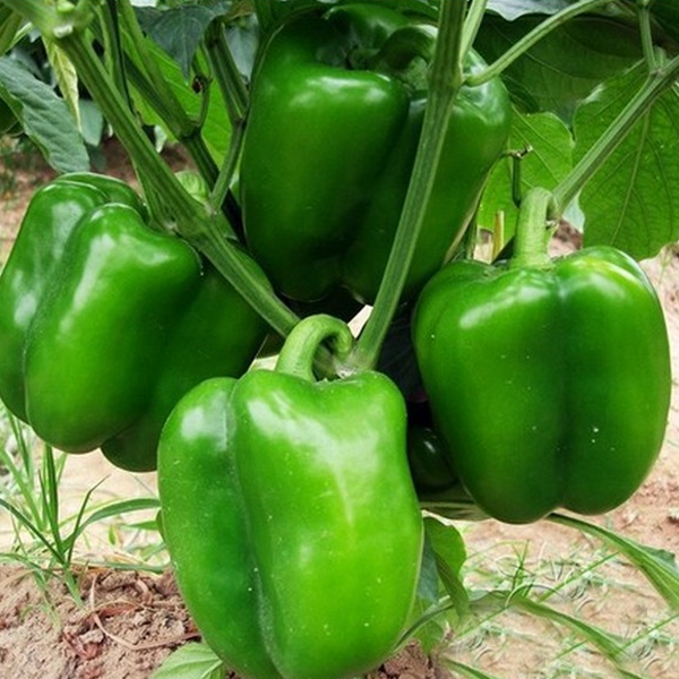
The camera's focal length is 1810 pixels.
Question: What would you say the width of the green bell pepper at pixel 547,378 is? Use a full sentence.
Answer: The green bell pepper at pixel 547,378 is roughly 3.3 inches across.

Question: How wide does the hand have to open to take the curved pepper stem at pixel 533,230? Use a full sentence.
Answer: For the curved pepper stem at pixel 533,230, the width is 0.5 inches.

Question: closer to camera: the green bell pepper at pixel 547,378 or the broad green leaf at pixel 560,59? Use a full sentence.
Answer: Looking at the green bell pepper at pixel 547,378 and the broad green leaf at pixel 560,59, the camera sits closer to the green bell pepper.

